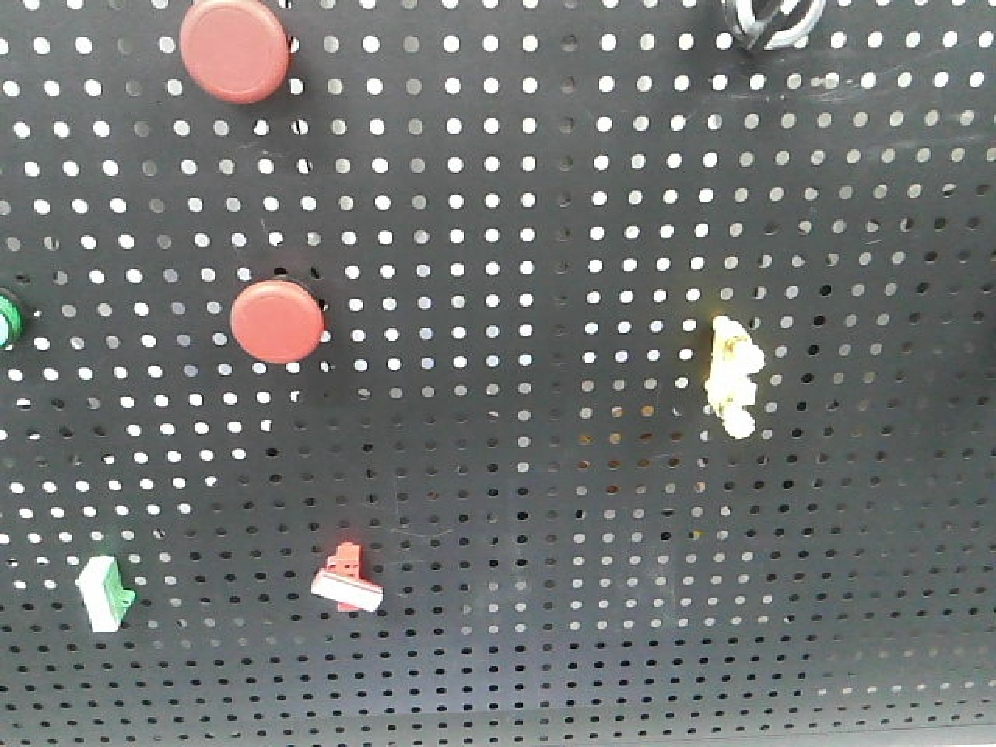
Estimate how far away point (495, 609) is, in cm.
43.9
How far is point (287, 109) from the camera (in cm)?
31.4
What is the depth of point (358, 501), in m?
0.401
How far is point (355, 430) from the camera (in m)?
0.382
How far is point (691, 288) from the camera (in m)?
0.359
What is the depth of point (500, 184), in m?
0.333
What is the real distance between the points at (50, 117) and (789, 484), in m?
0.391
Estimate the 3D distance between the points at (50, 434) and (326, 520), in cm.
13.9
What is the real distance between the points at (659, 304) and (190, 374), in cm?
22.5
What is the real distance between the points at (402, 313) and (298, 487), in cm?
11.1
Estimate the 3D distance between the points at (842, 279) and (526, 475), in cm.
18.2
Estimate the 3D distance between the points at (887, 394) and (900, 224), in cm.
9.0
